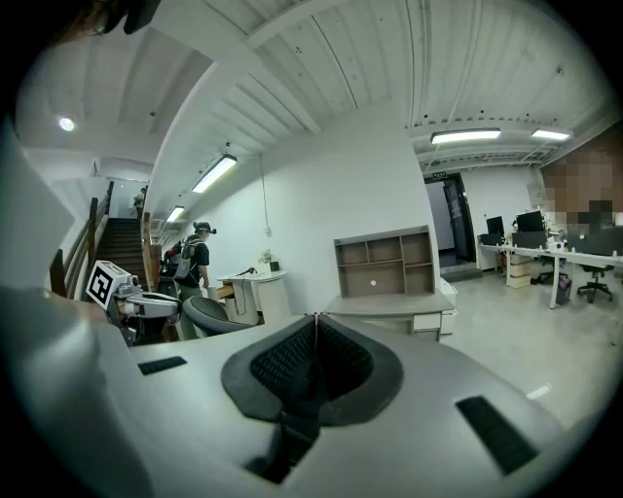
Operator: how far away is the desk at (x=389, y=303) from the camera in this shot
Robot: 3.8 feet
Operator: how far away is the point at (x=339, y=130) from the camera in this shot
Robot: 5.1 feet
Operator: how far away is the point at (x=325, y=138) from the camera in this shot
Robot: 5.4 feet
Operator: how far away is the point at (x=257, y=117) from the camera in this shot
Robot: 4.8 feet
